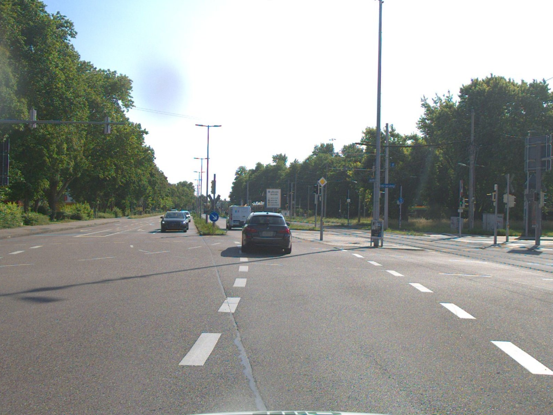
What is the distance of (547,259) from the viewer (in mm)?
23806

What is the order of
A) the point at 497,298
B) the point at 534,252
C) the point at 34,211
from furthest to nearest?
the point at 34,211, the point at 534,252, the point at 497,298

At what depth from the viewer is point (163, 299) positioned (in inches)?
386

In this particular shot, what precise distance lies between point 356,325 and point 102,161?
65089 mm

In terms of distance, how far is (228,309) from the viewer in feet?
29.1

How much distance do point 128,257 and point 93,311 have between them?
34.4ft

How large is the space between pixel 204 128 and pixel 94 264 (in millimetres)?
34288

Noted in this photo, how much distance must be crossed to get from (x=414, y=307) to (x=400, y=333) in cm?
222

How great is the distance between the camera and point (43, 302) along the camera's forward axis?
9.24m

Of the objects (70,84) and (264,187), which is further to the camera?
(264,187)

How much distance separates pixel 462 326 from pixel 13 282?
924 centimetres

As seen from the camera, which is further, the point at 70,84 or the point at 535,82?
the point at 535,82

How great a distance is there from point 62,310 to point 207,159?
41.4 meters

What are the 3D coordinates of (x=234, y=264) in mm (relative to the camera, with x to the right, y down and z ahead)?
(-1241, 1614, 16491)

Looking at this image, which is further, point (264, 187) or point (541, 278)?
point (264, 187)

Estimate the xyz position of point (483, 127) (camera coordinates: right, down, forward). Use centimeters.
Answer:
(2568, -952, 6979)

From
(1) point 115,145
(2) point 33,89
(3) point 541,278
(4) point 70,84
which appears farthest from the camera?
(1) point 115,145

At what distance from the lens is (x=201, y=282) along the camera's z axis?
40.2 ft

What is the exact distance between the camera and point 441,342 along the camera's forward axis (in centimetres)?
690

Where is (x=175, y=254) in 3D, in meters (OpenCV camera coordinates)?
(-3.64, 1.60, 20.03)

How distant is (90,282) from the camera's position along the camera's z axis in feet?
39.6

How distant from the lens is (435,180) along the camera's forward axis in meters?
75.3

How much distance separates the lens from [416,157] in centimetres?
7448
